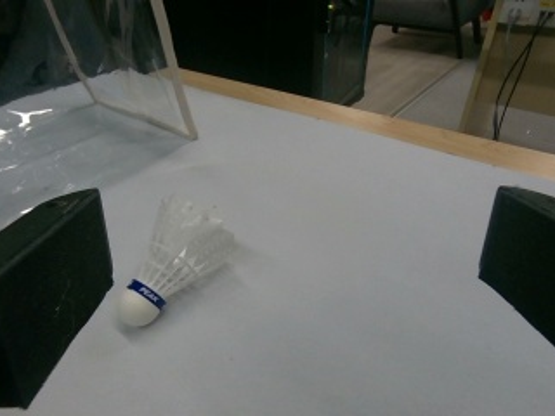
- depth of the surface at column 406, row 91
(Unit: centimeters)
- The depth is 244.4 cm.
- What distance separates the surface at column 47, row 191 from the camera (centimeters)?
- That's 35.3 cm.
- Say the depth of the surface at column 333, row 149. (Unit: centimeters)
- Close to 40.4 cm.
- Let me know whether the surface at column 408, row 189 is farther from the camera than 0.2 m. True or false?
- true
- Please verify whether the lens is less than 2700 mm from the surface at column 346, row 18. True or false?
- true
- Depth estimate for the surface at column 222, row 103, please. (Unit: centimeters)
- I'd estimate 51.7 cm.
